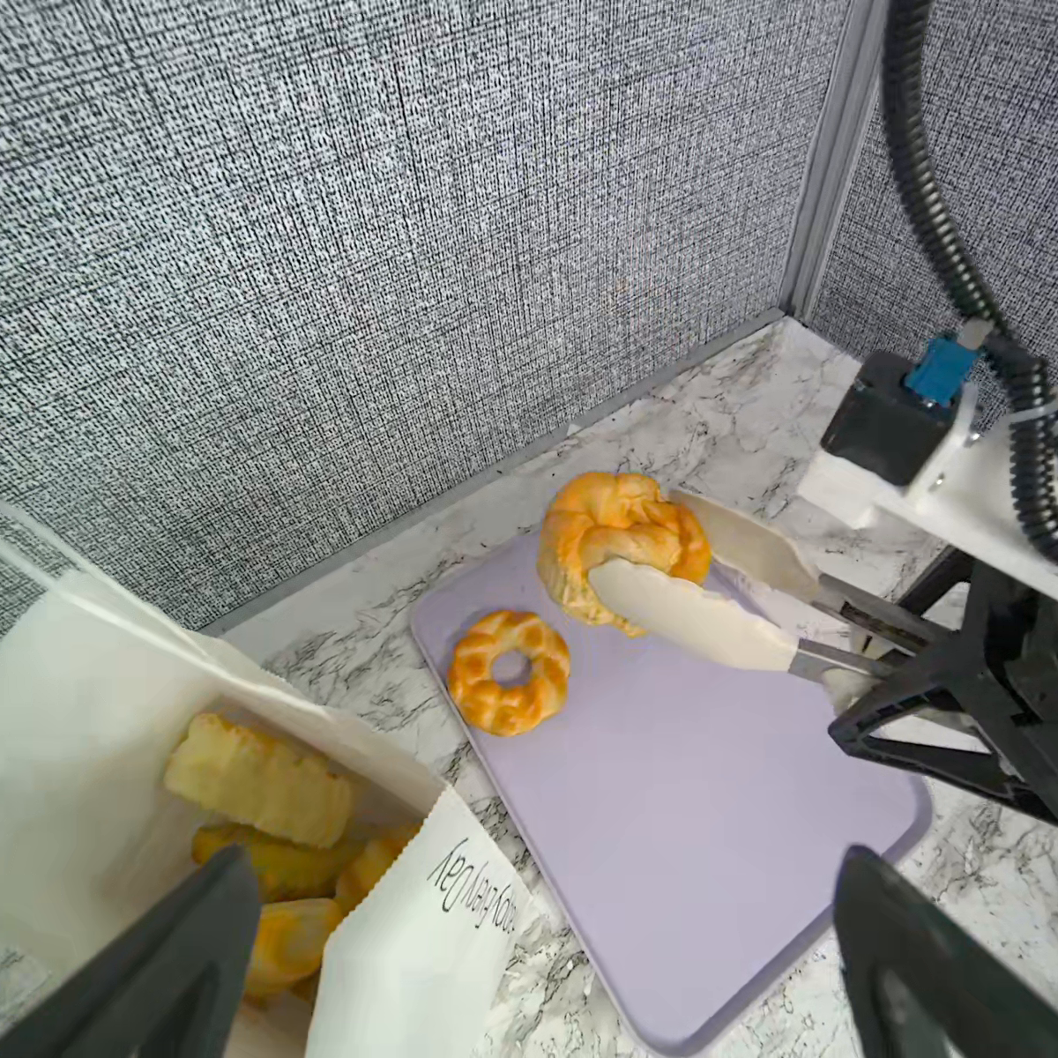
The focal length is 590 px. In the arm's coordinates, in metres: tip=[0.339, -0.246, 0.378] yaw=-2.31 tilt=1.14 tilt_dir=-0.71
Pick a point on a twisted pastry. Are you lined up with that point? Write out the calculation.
Twisted pastry: pixel (620, 540)
Going straight down, the gripper lands at: (568, 1005)
Offset right in the picture ≈ 0.034 m
Offset up in the picture ≈ 0.148 m
Picture right, in the arm's axes = (cos(yaw), sin(yaw)) = (cos(-2.31), sin(-2.31)) = (-0.674, -0.739)
Picture up, in the arm's axes = (-sin(yaw), cos(yaw)) = (0.739, -0.674)
Move = offset right * picture right + offset up * picture up = 0.034 * (-0.674, -0.739) + 0.148 * (0.739, -0.674) = (0.086, -0.125) m
Goal = tip + move = (0.339, -0.246) + (0.086, -0.125) = (0.425, -0.371) m
Distance to move = sqrt(0.086^2 + (-0.125)^2) = 0.152 m
Lined up (within 0.02 m)? 0.152 >= 0.02, so no
